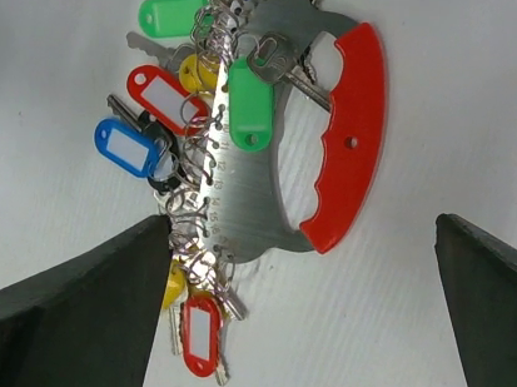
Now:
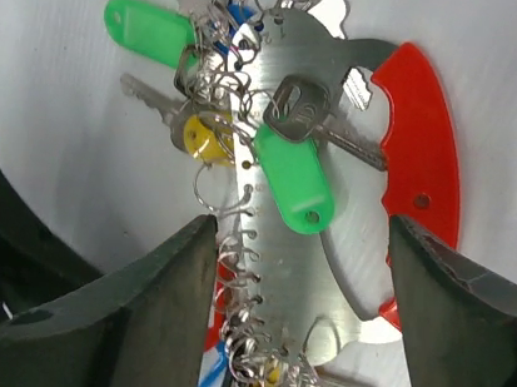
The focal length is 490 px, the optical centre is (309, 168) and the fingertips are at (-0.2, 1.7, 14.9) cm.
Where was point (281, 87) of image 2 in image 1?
[263, 38]
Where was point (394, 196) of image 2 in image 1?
[333, 134]
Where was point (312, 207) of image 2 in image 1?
[254, 132]
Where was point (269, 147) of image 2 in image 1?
[237, 80]
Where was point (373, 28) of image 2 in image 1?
[343, 7]
